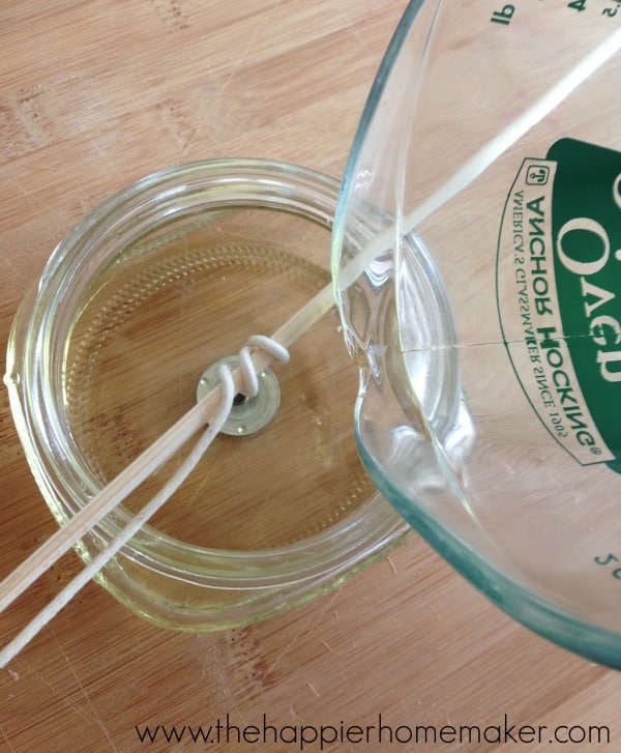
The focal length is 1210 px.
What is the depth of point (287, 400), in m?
0.223
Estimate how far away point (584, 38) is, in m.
0.210
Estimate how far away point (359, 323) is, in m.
0.195
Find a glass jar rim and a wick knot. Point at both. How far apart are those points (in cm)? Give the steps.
Glass jar rim: pixel (49, 370), depth ≈ 21.4 cm
Wick knot: pixel (249, 365), depth ≈ 20.2 cm
Offset across the image ≈ 3.6 cm
Depth offset = 21.4 - 20.2 = 1.2 cm
Total distance = √(offset across the image² + depth offset²) = √(3.6² + 1.2²) = 3.8 cm
